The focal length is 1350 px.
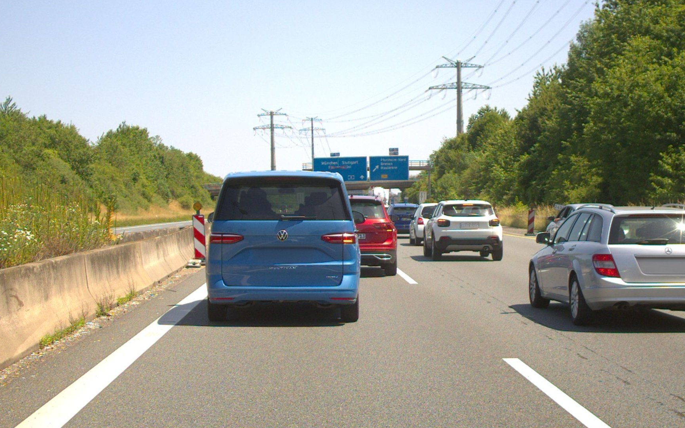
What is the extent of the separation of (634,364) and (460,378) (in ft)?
6.74

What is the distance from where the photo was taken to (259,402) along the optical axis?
33.4 ft

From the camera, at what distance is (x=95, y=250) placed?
61.4ft

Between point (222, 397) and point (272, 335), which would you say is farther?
point (272, 335)

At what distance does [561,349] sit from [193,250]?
19.7 meters

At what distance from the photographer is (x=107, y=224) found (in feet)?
64.1

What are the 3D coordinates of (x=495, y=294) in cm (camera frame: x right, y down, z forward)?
(245, 128, 2163)

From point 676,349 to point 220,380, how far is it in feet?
16.5

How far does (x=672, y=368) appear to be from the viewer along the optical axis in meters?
12.3

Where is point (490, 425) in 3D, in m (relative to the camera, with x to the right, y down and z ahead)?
(1.01, 1.42, 9.19)

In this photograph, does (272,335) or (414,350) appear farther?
(272,335)

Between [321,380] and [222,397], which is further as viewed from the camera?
[321,380]

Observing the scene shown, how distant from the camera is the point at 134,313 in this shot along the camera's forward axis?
17.9 meters

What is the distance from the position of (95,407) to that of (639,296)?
24.3 ft

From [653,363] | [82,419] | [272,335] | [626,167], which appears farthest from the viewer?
[626,167]

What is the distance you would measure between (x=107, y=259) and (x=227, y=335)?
3779 millimetres

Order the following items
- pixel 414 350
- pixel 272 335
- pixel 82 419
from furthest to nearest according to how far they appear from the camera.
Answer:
pixel 272 335 > pixel 414 350 > pixel 82 419

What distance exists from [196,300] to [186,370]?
27.1ft

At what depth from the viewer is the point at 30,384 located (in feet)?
35.9

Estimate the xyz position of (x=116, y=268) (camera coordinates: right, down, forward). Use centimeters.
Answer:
(-320, 77, 1913)

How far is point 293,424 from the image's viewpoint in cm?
906

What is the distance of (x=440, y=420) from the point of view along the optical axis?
930cm

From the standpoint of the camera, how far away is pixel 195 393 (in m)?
10.7
